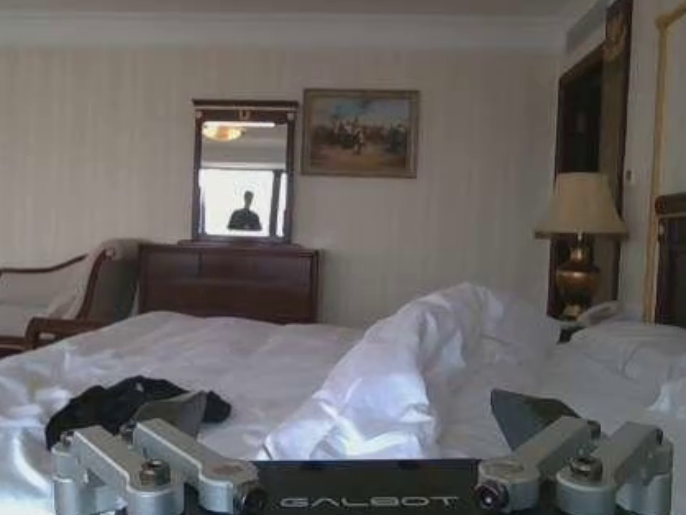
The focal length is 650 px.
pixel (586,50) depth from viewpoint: 391.5 centimetres
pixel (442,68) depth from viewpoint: 441.9 centimetres
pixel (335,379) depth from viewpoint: 96.1 centimetres
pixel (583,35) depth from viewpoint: 395.2 centimetres
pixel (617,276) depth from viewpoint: 325.0 centimetres
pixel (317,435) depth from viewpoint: 87.6 centimetres
